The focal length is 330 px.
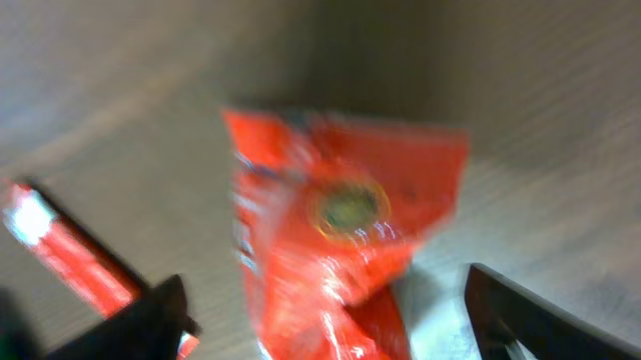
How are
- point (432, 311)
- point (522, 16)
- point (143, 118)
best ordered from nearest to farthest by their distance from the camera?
point (522, 16) < point (432, 311) < point (143, 118)

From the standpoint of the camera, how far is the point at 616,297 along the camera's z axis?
146 millimetres

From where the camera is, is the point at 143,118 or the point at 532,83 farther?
the point at 143,118

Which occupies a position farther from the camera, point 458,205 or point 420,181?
point 458,205

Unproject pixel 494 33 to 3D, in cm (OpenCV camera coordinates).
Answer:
(7.7, -6.3, 14.0)

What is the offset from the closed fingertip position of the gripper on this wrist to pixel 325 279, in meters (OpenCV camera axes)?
(0.003, 0.003, 0.026)

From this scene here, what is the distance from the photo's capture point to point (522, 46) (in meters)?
0.14

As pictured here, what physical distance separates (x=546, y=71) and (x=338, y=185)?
0.10 m

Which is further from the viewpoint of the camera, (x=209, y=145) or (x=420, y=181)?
(x=209, y=145)

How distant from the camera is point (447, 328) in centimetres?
16.7

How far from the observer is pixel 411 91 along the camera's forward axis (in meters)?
0.15

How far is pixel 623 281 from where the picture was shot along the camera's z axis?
0.14m

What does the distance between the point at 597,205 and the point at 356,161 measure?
0.372 ft

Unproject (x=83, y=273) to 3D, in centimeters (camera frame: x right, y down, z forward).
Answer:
(-14.9, 6.1, 20.5)

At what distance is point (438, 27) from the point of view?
145mm

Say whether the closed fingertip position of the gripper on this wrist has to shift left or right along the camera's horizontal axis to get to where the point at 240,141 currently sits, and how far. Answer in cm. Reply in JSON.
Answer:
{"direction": "left", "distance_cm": 3.8}

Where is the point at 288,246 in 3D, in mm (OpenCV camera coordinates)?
(-11, 26, 122)

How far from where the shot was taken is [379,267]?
4.71 inches

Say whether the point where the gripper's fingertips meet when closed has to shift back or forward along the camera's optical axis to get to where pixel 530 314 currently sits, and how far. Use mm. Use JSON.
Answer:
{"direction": "back", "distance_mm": 31}

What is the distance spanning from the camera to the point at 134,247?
0.671ft

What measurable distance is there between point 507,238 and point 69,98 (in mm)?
258

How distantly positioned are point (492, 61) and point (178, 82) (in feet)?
0.52

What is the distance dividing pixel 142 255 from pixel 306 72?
6.00 inches

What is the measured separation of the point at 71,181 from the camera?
20.7 centimetres

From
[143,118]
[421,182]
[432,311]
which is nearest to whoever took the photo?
[421,182]

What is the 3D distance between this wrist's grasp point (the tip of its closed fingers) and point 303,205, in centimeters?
3.8

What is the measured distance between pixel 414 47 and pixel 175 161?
0.463ft
